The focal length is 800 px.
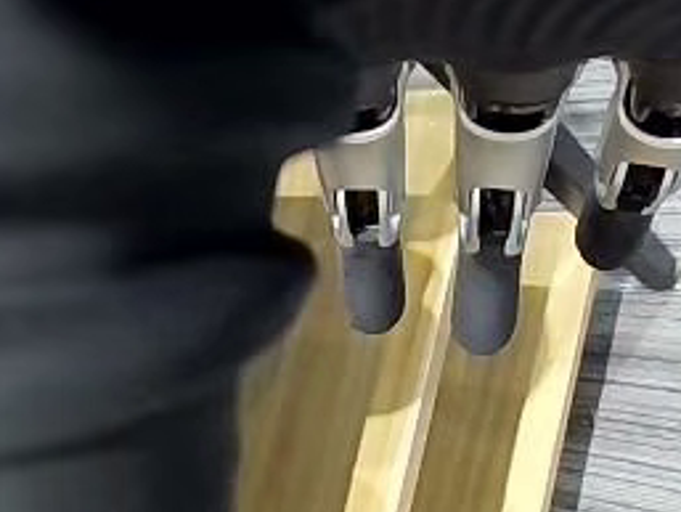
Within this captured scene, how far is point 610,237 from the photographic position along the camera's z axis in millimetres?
164

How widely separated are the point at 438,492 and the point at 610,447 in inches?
6.09

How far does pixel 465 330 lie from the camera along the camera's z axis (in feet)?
0.59

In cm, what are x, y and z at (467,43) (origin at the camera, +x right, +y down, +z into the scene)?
(1.2, -2.0, 7.9)

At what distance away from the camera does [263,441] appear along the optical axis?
45.9 centimetres

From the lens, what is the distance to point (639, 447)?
602 mm

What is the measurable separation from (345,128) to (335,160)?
0.06 m

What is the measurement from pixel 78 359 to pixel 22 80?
17mm

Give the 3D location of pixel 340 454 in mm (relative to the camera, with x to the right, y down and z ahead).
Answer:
(-1, 107, 424)

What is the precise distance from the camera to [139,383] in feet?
0.18

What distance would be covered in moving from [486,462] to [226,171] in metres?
0.54

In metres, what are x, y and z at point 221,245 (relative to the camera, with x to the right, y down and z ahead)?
(-0.009, -0.001, 0.060)

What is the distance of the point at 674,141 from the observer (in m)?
0.12

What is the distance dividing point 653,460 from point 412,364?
28.6cm

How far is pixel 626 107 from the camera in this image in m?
0.12

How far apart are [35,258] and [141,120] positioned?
0.035 ft

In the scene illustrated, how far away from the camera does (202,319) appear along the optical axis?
0.189 feet

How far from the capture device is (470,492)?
56.2 centimetres
